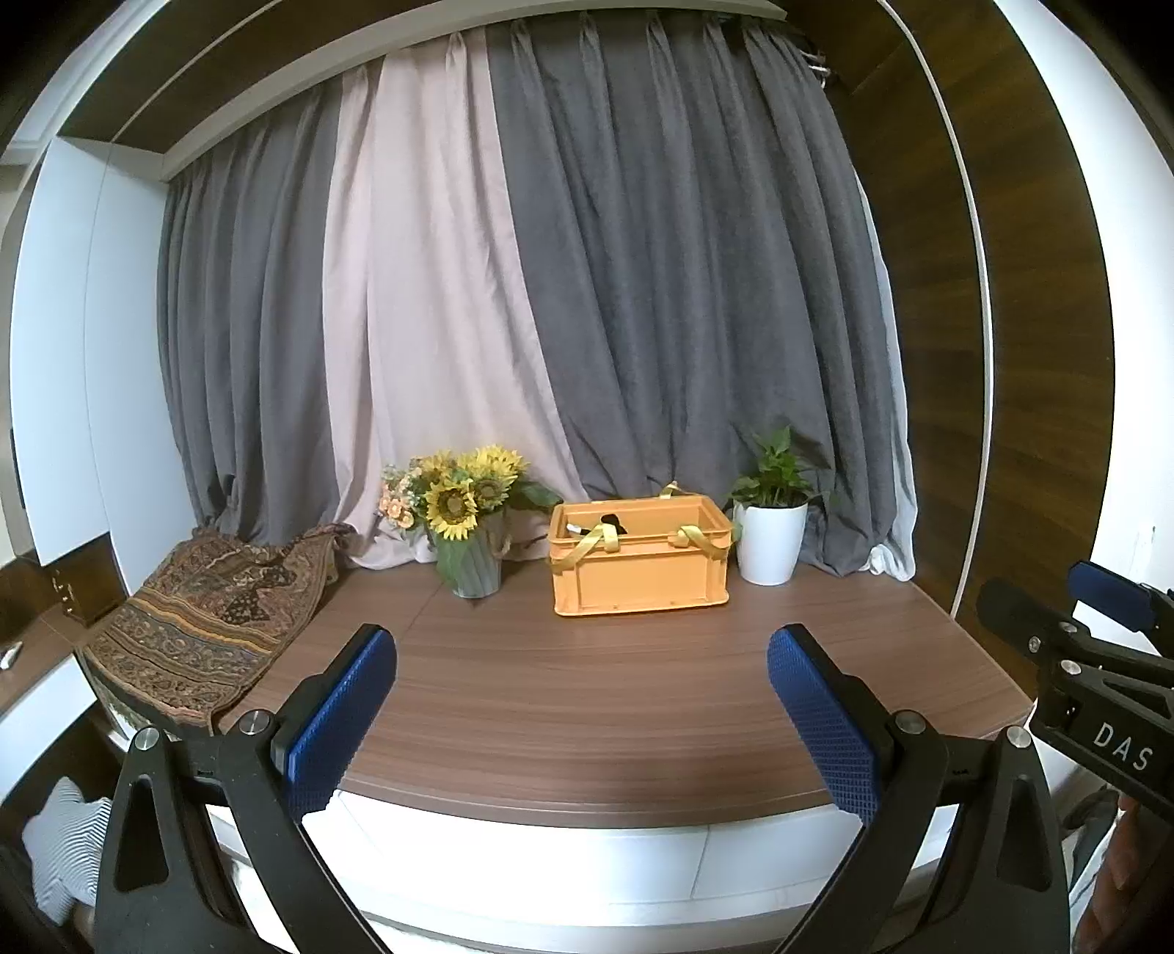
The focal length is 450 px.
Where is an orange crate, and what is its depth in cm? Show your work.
Location: (639, 569)
Edges: (548, 559), (733, 541)
Apparent span = sqrt((733 - 548)**2 + (559 - 541)**2) = 186 px
True span ~ 29.2 cm
Distance from the camera = focal length * true span / apparent span = 450 * 29.2 / 186 = 70.6 cm
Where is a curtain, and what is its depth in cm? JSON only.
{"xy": [588, 294], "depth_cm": 76.0}
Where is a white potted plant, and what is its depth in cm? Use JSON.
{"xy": [771, 529], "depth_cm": 72.4}
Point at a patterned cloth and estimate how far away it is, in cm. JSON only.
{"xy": [206, 624], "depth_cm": 63.3}
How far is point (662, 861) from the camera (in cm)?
40.2
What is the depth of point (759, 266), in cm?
69.5
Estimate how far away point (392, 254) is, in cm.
74.9
